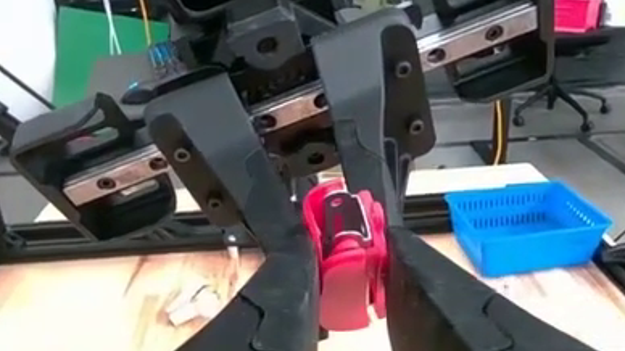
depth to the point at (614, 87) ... 411.3 centimeters.
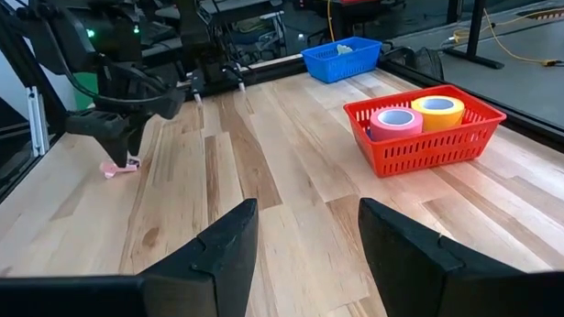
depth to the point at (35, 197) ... 44.8 centimeters.
